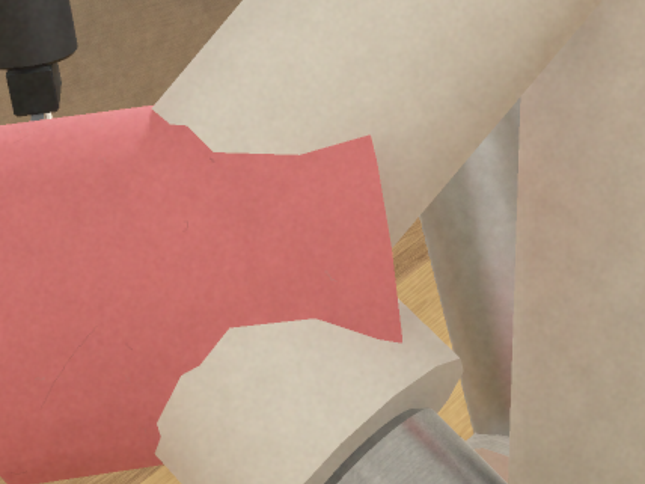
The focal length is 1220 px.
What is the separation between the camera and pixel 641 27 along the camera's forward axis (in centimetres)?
35.4

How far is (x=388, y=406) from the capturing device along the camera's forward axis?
0.934 ft

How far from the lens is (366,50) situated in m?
0.297

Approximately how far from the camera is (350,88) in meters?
0.297

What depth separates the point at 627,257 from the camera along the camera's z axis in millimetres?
407

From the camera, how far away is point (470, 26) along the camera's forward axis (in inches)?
11.84

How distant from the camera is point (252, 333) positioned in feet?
0.945

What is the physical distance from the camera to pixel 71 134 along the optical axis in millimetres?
309

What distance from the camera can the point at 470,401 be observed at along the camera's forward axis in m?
0.727
